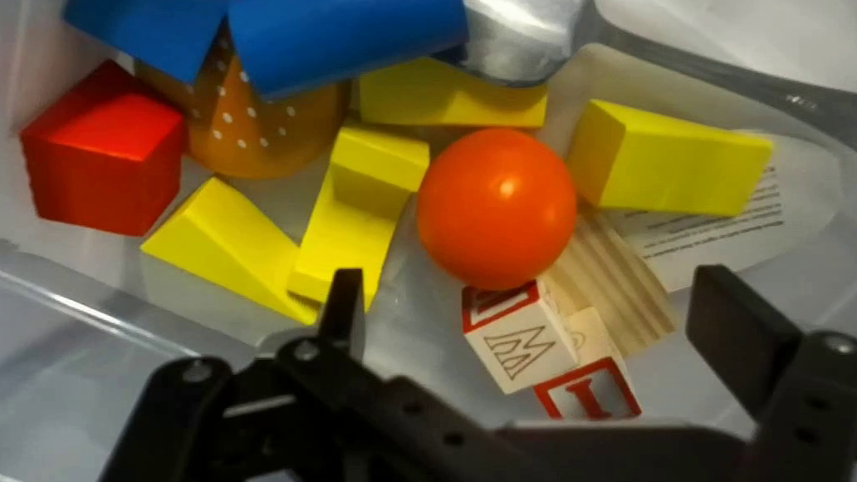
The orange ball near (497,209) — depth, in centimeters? 18.0 cm
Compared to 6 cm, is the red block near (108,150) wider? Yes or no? no
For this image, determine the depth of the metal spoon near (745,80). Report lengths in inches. 7.7 in
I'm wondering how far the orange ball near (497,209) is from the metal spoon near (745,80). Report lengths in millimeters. 93 mm
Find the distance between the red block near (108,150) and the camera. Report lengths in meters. 0.169 m
